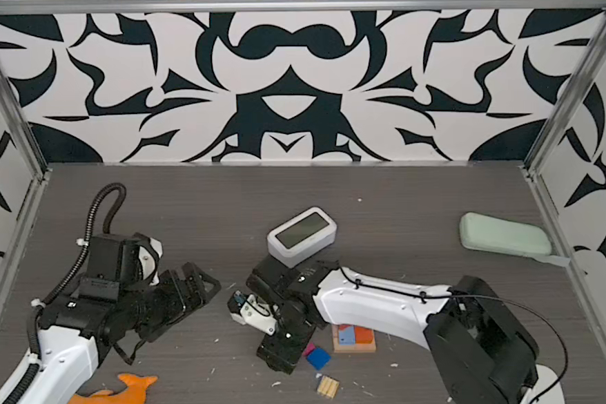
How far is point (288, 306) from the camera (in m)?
0.708
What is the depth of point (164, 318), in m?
0.735
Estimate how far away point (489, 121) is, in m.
1.191
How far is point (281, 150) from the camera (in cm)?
125.8
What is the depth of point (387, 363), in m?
0.924
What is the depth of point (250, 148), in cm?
125.8
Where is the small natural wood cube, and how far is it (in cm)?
(327, 387), 88.3 cm
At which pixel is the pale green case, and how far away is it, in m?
(479, 232), 1.083 m
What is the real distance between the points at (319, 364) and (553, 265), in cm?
52.6
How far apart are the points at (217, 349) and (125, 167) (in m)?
0.539
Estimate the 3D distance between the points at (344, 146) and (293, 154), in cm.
12.1
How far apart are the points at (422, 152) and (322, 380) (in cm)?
63.4
